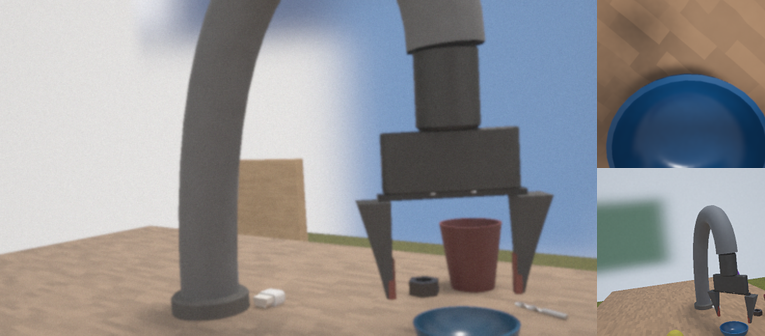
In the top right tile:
depth of the spot at pixel <759, 97>
Roughly is fine.
Answer: 0.14 m.
Tell me the distance from the viewpoint to the bowl @ <689, 137>. Roughly is fine.
Answer: 0.14 m.
How far away from the viewer does the spot at pixel <685, 96> sit? Roughly is fine.
Answer: 0.13 m.
what depth is the spot at pixel <730, 147> at
Roughly is fine.
Answer: 0.14 m.
What distance is the spot at pixel <679, 17> from the camera at? Roughly is fine.
Answer: 0.13 m.
What's the distance to the spot at pixel <650, 5> from the camera position? Roughly is fine.
Answer: 0.12 m.
Give the depth of the spot at pixel <704, 132> relative to the camera. Roughly is fine.
Answer: 0.14 m.
What's the distance from my viewpoint to the spot at pixel <661, 61>? Roughly is fine.
Answer: 0.13 m.
